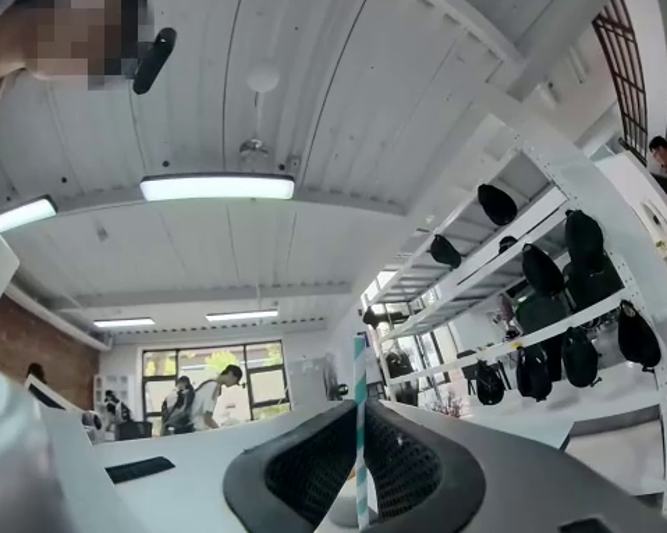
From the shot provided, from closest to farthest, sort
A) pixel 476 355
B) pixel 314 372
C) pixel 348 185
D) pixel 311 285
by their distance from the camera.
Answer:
pixel 476 355 < pixel 348 185 < pixel 311 285 < pixel 314 372

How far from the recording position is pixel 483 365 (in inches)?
34.50

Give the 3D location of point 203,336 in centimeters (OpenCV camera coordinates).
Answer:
(-303.4, 151.2, 435.4)

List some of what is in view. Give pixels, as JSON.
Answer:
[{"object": "teal-striped straw", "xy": [358, 369]}]

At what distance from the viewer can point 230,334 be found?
14.825ft

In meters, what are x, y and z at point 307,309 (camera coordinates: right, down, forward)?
(-0.586, 0.932, 4.515)

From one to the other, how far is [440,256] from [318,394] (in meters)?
4.08

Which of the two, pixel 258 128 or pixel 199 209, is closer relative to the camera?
pixel 258 128

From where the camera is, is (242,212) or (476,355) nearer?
(476,355)

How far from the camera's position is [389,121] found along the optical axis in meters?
1.64

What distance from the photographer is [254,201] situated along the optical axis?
2.09m

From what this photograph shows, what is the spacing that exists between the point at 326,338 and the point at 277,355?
4.053 feet

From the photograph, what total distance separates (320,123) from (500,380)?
215.7cm

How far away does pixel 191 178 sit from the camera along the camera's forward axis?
4.515 feet

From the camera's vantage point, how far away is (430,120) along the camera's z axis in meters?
1.63

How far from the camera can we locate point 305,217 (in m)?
2.41

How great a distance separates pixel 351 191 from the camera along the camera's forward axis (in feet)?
7.29

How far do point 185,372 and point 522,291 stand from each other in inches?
226.31
